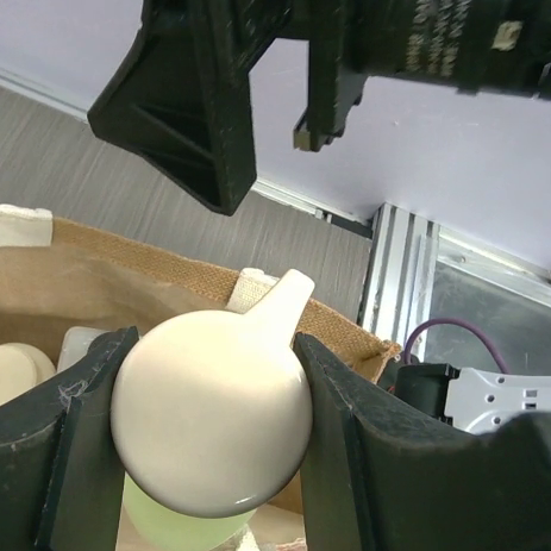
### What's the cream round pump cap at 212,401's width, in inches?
Something like 1.9 inches.

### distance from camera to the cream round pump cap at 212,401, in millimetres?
I'd say 110 millimetres.

